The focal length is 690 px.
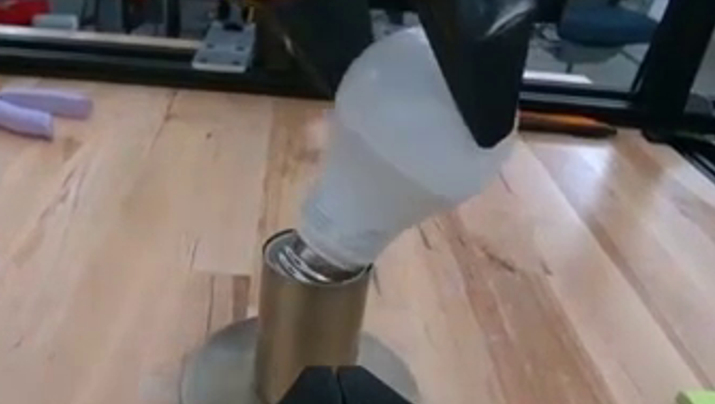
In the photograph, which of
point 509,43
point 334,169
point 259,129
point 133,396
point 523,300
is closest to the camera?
point 509,43

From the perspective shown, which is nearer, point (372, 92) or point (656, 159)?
point (372, 92)

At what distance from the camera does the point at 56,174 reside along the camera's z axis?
458 mm

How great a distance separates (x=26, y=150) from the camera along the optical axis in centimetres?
48.5

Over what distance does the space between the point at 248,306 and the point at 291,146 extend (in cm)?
23.0

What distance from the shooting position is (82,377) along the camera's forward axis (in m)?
0.28

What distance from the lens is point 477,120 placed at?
0.665ft

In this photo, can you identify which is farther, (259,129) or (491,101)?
(259,129)

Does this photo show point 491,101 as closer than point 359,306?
Yes

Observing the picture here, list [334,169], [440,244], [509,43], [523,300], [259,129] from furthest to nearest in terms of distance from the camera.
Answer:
[259,129] → [440,244] → [523,300] → [334,169] → [509,43]

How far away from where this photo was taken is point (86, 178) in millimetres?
458

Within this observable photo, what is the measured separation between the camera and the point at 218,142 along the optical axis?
21.37 inches

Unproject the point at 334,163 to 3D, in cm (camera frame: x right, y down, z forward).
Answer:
(-0.8, -1.2, 22.7)

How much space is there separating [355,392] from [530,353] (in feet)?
0.90

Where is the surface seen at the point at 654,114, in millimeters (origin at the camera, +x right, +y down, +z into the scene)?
(274, -79, 691)

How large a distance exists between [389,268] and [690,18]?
0.42m

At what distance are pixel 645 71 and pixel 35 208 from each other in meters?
0.55

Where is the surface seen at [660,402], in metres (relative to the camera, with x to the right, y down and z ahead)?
(0.139, 0.093, 0.326)

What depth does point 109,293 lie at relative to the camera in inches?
13.49

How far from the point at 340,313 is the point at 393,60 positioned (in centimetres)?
8.7

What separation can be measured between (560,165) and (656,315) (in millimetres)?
212

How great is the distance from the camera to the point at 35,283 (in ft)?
1.12

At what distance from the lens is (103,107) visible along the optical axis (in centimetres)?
58.0
